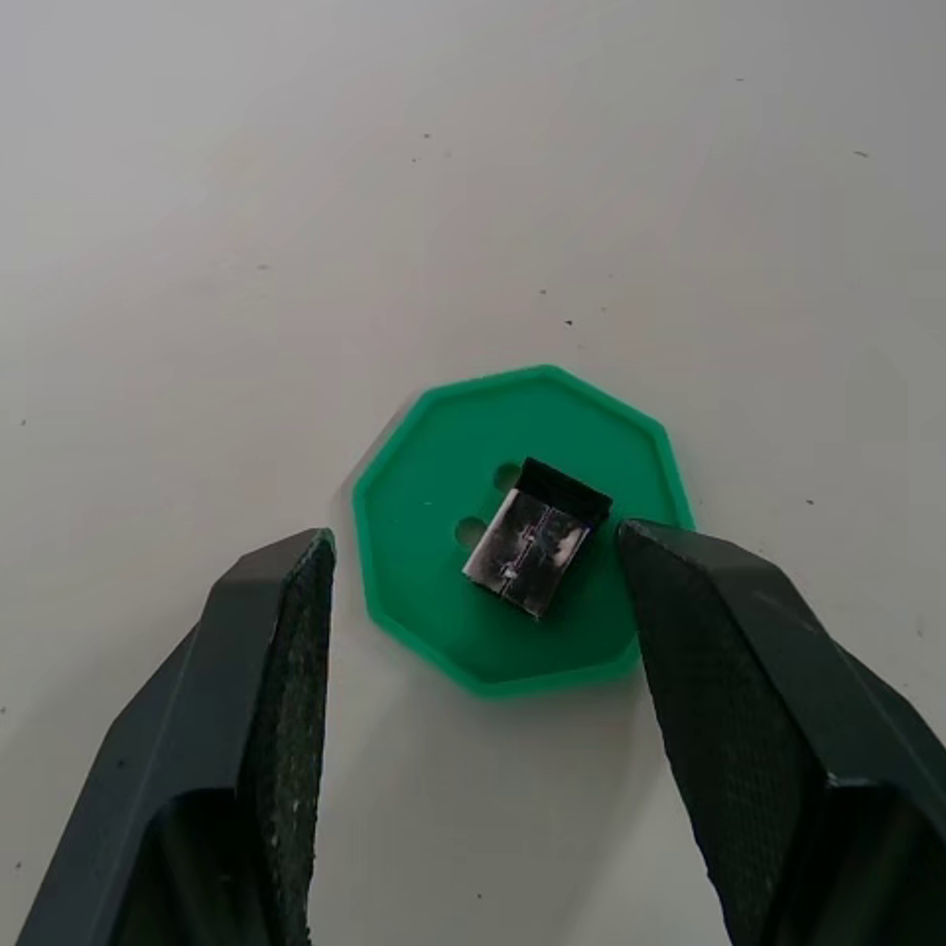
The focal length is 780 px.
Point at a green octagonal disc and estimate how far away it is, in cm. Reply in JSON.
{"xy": [424, 477], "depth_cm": 11.3}
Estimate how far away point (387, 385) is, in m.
0.122
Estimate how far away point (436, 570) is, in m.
0.108
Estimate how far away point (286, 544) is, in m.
0.087
